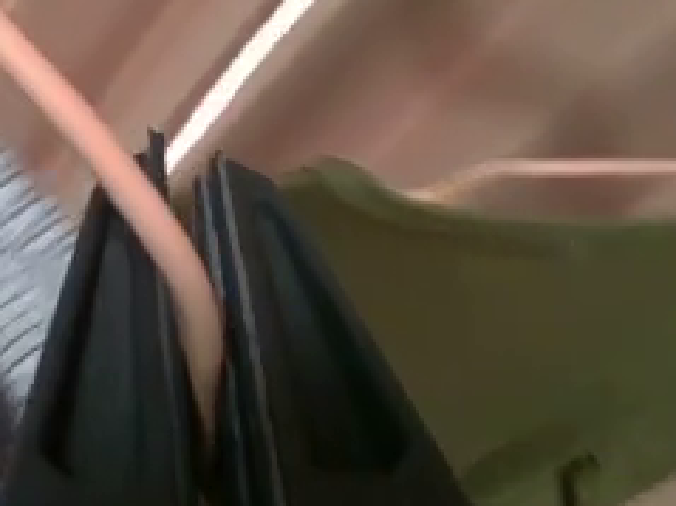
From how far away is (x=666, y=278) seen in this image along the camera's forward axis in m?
0.447

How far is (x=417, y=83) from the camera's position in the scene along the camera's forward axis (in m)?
0.695

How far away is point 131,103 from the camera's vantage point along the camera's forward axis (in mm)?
826

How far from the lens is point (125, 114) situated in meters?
0.830

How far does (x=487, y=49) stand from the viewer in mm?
664

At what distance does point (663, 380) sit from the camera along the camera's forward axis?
514mm

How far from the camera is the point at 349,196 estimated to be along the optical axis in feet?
1.156

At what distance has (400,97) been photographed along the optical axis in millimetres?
706
